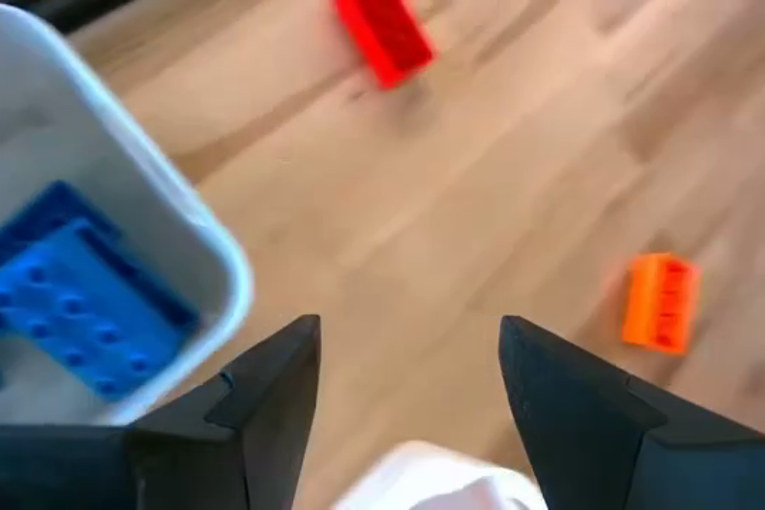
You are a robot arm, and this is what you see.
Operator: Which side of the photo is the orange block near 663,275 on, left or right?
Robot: Right
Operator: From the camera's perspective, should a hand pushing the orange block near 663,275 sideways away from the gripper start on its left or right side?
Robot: Left
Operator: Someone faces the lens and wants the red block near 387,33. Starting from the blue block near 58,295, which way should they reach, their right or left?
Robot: Left
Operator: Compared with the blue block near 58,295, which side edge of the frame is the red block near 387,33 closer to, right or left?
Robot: Right
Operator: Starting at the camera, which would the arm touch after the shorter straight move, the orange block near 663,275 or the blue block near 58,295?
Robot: The blue block
